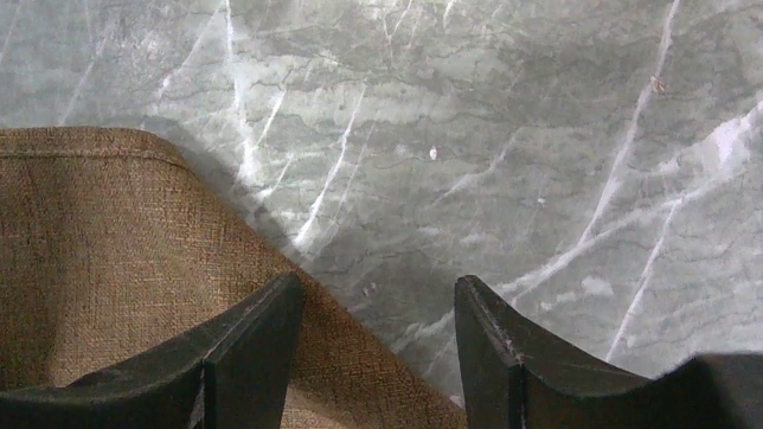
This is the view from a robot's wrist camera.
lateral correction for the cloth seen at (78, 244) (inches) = left 3.7
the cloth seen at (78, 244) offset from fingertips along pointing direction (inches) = 0.6
